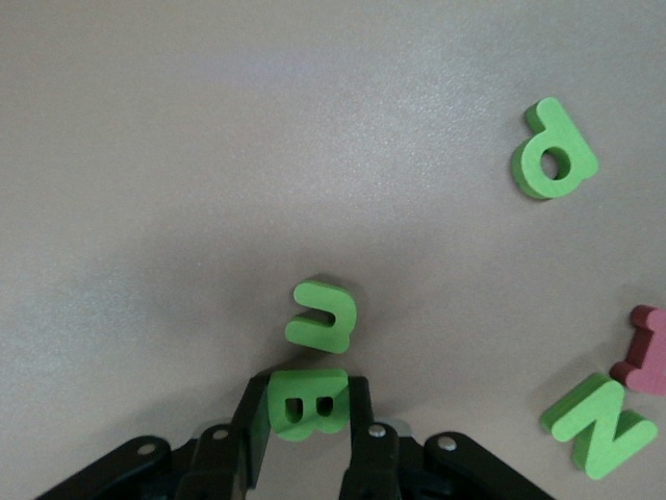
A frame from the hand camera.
[request] How far away does the spot at pixel 39,474 sit from the point where this was shot?
[reply] About 159 millimetres.
[request] At what distance from the camera does the spot at pixel 216,32 appear?
[reply] About 142 millimetres.
[request] Estimate how far from the lens the spot at pixel 375,128 is.
[reply] About 146 millimetres.
